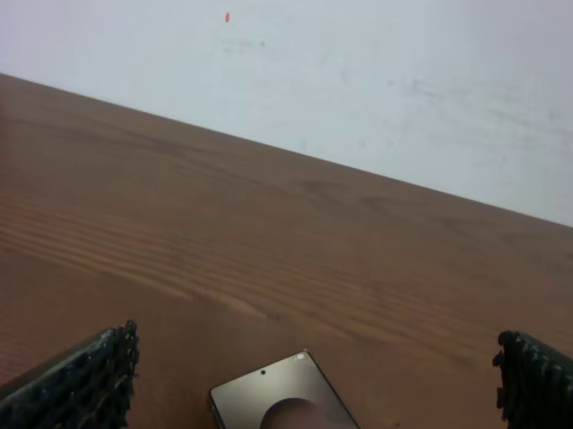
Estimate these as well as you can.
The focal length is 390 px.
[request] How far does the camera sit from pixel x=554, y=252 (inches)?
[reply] About 20.5 inches
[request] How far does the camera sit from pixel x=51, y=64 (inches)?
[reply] About 24.3 inches
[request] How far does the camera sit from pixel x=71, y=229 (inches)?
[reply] About 14.4 inches
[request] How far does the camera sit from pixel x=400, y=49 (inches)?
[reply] About 20.5 inches
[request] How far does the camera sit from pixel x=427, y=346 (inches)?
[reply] About 12.8 inches
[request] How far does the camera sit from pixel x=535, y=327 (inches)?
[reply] About 14.7 inches
